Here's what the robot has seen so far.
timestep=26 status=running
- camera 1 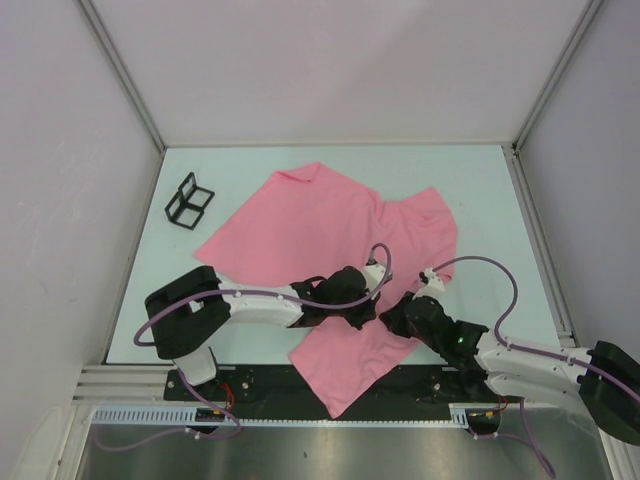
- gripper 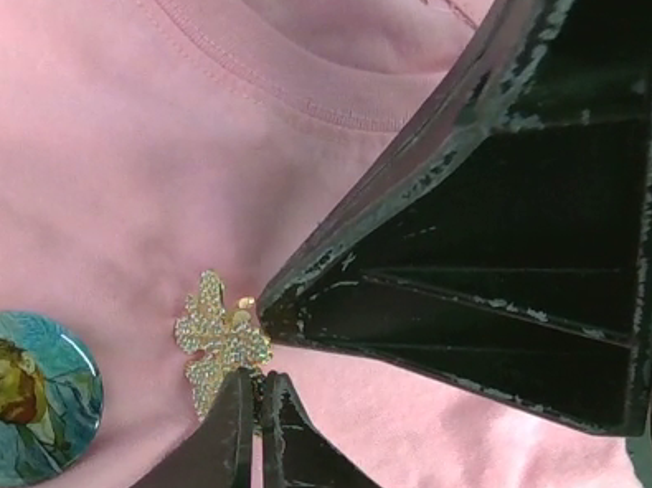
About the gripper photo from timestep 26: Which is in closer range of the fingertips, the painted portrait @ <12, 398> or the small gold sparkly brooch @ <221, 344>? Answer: the small gold sparkly brooch
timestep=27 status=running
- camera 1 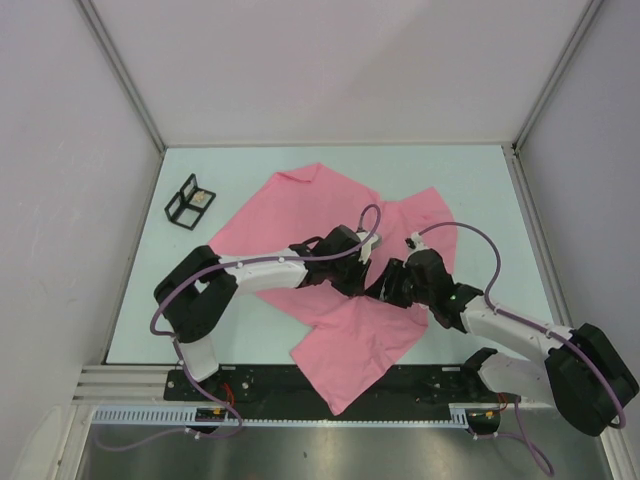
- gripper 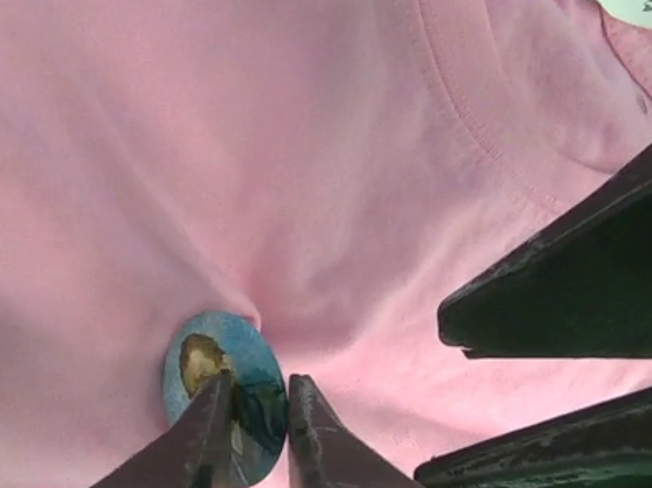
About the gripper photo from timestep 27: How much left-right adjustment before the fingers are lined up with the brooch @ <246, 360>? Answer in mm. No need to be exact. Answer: left 3 mm
